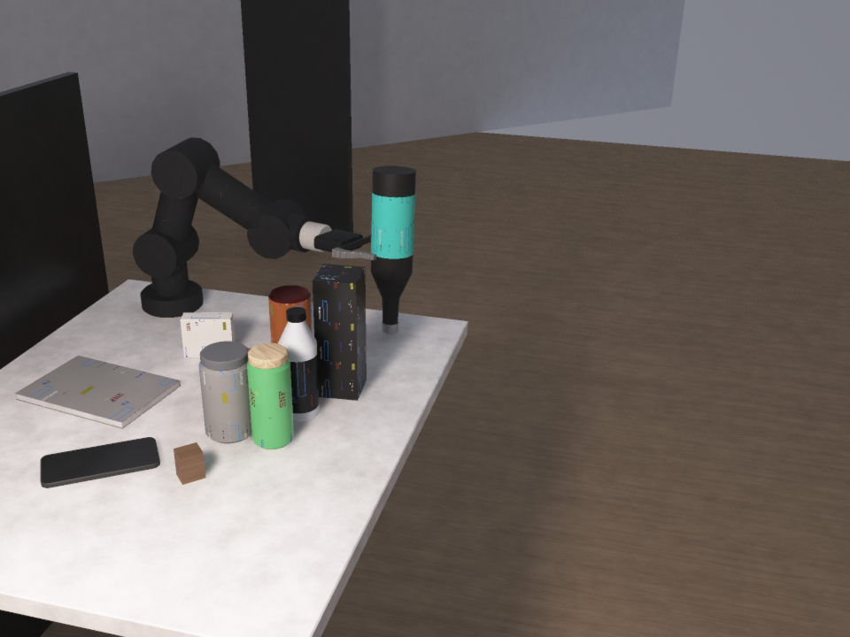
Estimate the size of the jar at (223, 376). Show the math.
True size ≈ 15.0 cm
Edge pixels: (222, 341), (227, 442)
Apparent size = √((227 - 222)² + (442 - 341)²) = 101 px
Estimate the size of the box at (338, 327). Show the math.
True size ≈ 21.9 cm
Edge pixels: (338, 264), (340, 398)
Apparent size = √((340 - 338)² + (398 - 264)²) = 134 px
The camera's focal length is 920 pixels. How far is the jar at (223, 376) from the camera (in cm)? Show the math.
Depth = focal length · true size / apparent size = 920 · 15.0 / 101 = 136.6 cm
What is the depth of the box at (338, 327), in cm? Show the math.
Depth = focal length · true size / apparent size = 920 · 21.9 / 134 = 150.4 cm
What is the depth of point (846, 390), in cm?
286.4
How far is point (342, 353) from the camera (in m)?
1.460
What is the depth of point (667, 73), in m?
6.420
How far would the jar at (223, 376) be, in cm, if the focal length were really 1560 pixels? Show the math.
Depth = focal length · true size / apparent size = 1560 · 15.0 / 101 = 231.7 cm
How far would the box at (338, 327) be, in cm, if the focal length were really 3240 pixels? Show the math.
Depth = focal length · true size / apparent size = 3240 · 21.9 / 134 = 529.5 cm
